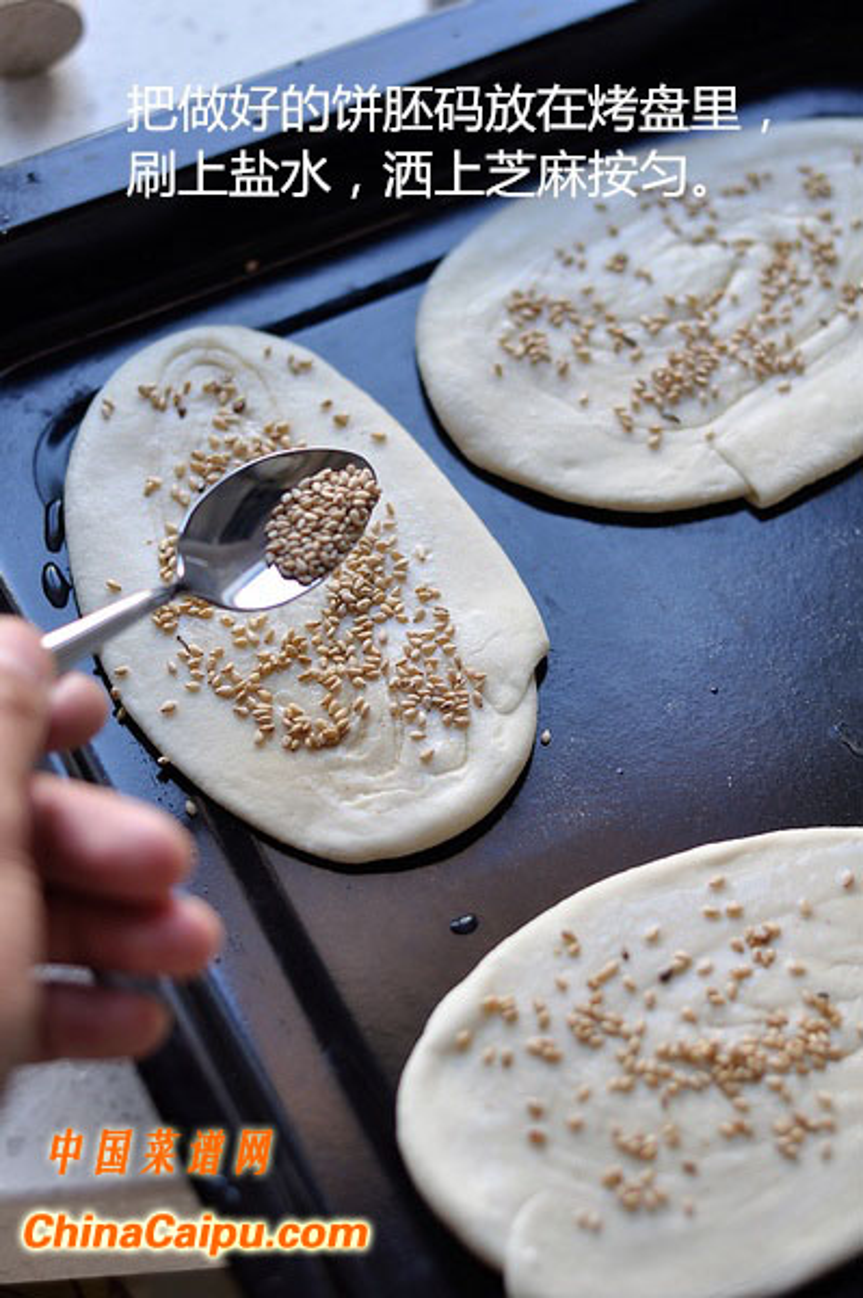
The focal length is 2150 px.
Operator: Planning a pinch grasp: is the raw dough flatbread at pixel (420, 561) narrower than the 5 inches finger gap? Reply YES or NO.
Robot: YES
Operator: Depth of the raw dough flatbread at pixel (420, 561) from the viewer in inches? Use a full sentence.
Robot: The raw dough flatbread at pixel (420, 561) has a depth from the camera of 20.0 inches.
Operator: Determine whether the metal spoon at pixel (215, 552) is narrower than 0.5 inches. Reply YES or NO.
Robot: NO
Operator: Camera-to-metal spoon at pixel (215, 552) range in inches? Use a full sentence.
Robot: The metal spoon at pixel (215, 552) lies at roughly 19.2 inches from the camera.
